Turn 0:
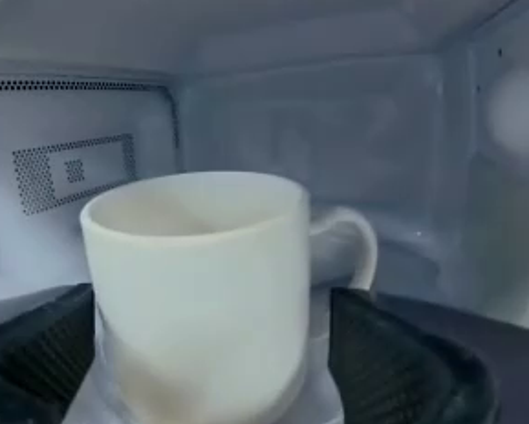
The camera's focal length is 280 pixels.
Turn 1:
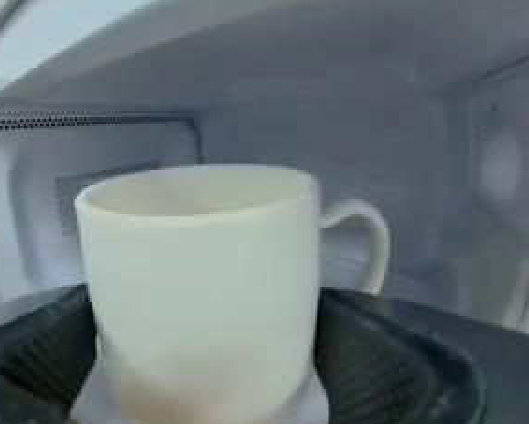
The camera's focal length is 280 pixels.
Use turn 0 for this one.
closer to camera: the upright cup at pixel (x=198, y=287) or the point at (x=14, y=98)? upright cup at pixel (x=198, y=287)
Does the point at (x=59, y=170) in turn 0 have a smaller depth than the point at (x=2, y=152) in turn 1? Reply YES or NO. NO
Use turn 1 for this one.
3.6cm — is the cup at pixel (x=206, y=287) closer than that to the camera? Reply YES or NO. NO
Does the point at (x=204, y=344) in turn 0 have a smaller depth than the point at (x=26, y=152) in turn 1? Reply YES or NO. YES
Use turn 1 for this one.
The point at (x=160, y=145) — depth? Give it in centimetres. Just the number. 29.3
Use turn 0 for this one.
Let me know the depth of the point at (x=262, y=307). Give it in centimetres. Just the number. 6.9
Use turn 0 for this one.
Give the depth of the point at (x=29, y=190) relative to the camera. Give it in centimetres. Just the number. 16.9
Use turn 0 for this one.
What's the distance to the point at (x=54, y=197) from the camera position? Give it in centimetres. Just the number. 19.3
